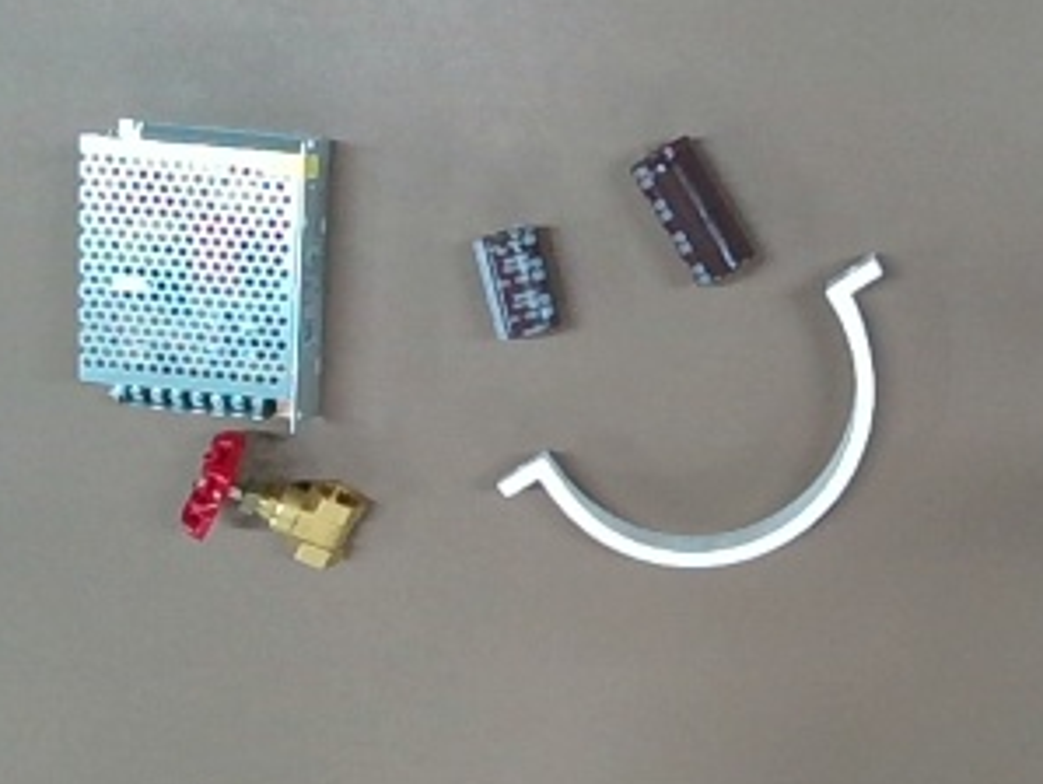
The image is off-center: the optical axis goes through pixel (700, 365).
[request] How many cm is the perforated metal power supply from the camera along each axis? The axes are x right, y down, z forward; give signed x, y, z.
[reply] -21.5, -6.0, 58.7
[request] x, y, z in cm of the white curved bracket relative to the camera (x right, y down, z forward)?
[reply] -3.1, 8.0, 62.1
